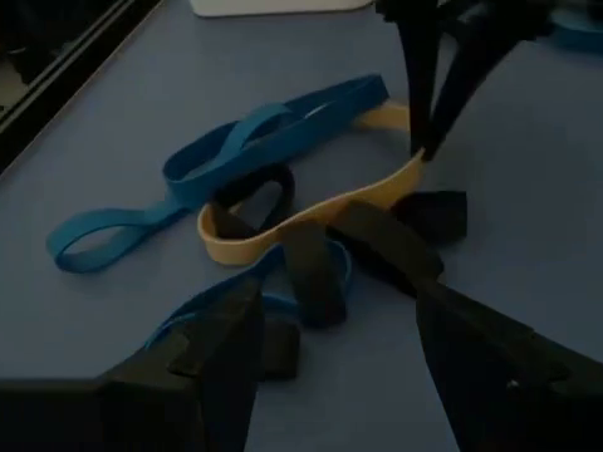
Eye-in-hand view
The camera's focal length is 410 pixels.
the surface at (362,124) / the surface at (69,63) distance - 257 millimeters.
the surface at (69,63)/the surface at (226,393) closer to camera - The surface at (226,393).
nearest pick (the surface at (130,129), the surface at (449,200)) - The surface at (449,200).
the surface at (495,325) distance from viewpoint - 77 millimeters.
